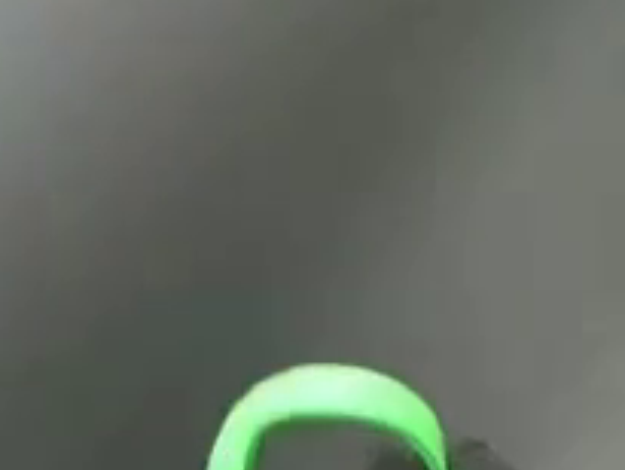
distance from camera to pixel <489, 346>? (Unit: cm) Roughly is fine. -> 30 cm
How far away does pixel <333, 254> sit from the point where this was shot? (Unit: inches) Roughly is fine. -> 12 in
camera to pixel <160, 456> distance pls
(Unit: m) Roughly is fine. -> 0.29 m
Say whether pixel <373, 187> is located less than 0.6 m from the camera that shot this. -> yes
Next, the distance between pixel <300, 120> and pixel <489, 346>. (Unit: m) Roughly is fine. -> 0.10 m
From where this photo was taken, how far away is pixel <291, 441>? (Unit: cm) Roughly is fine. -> 29 cm
